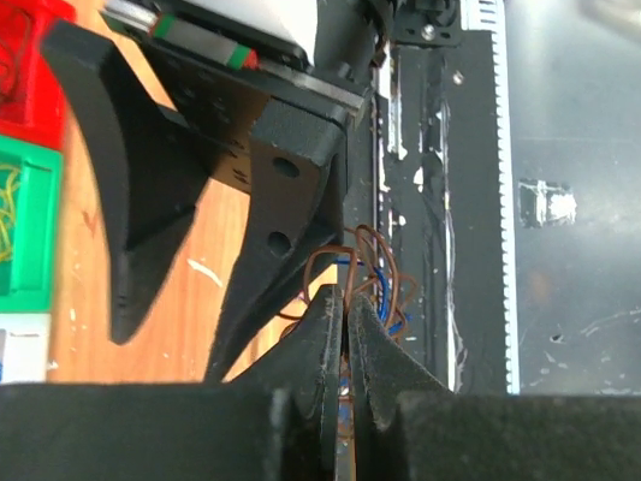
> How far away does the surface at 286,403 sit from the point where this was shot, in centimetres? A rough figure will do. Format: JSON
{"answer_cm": 4}
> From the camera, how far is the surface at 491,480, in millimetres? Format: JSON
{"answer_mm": 31}
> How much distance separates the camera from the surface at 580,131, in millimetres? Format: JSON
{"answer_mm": 502}
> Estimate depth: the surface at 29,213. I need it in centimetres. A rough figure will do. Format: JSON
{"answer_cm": 38}
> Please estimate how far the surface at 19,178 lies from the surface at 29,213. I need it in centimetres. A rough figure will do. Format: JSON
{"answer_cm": 4}
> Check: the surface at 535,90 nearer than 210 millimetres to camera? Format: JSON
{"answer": false}
